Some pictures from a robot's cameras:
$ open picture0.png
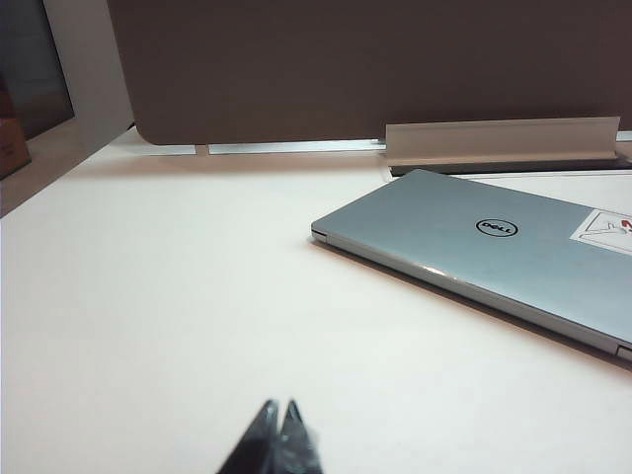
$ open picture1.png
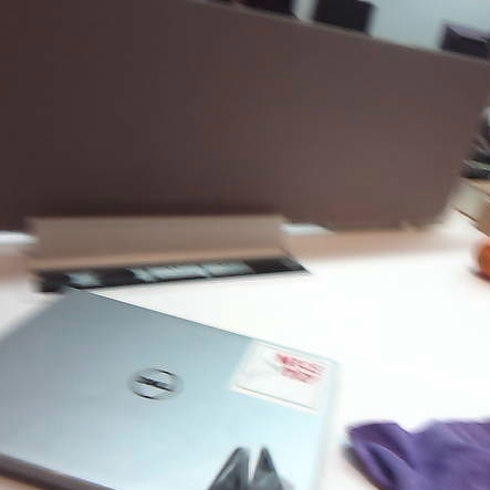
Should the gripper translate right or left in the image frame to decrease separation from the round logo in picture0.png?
right
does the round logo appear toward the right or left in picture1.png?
left
